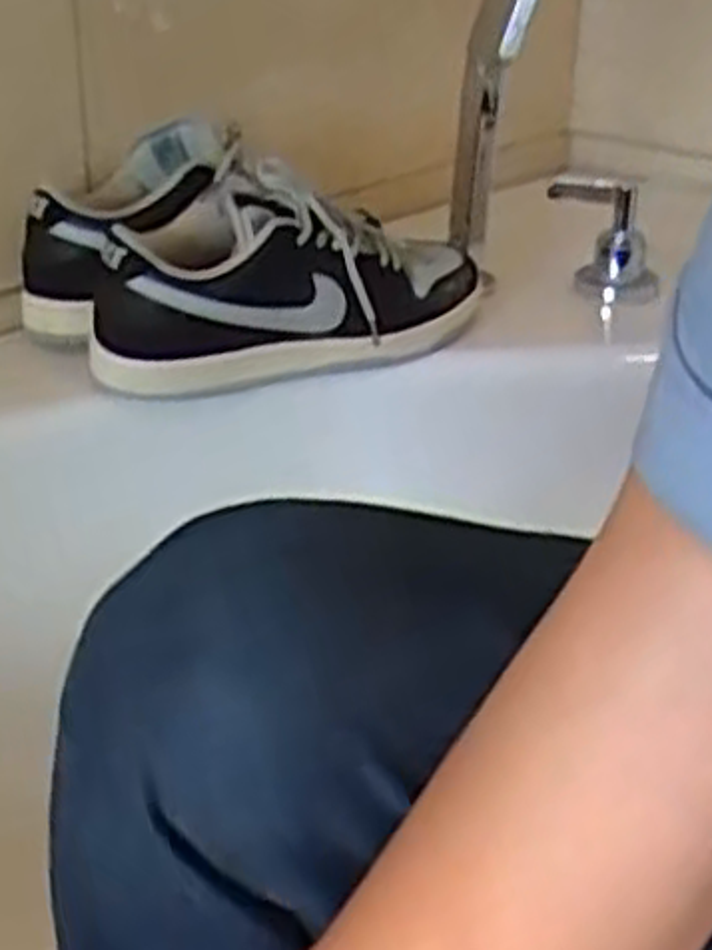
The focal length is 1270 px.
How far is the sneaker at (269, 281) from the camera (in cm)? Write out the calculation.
Edge pixels: (89, 334), (480, 271)
True span across the line of sight: about 24.1 cm
Apparent span = sqrt((480 - 89)^2 + (334 - 271)^2) = 396 px
Depth = focal length * true span / apparent span = 1270 * 24.1 / 396 = 77.3 cm
